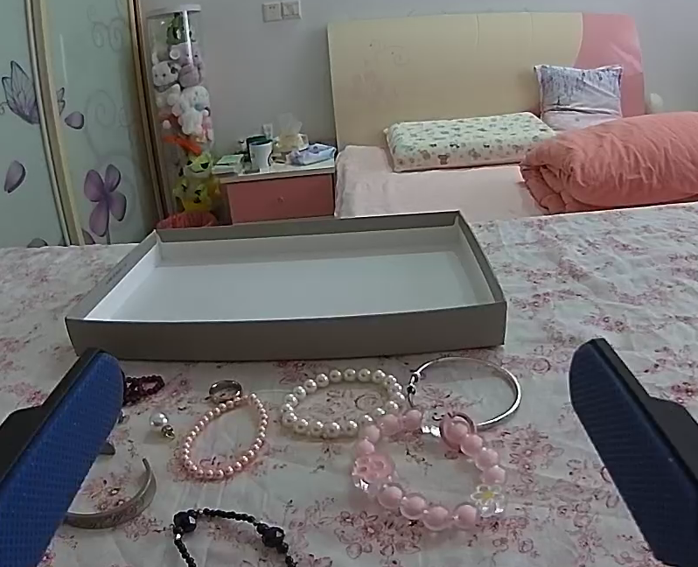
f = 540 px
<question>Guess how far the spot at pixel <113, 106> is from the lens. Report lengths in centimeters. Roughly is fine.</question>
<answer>199 centimeters.</answer>
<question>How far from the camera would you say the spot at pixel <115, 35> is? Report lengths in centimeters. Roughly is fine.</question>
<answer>197 centimeters.</answer>
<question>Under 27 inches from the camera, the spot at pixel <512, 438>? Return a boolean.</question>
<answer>True</answer>
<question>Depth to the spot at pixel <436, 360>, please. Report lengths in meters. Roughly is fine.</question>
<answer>0.36 meters.</answer>
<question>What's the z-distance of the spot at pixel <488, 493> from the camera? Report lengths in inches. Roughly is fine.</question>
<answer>10 inches.</answer>
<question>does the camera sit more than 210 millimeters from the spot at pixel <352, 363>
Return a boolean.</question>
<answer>True</answer>
